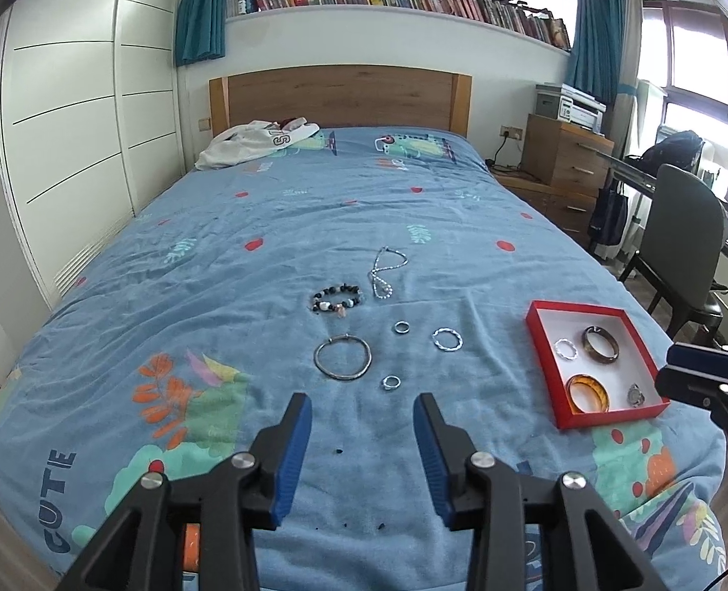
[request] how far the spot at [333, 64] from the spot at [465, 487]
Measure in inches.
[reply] ~77.6 in
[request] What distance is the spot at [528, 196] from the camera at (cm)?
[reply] ~161.8 cm
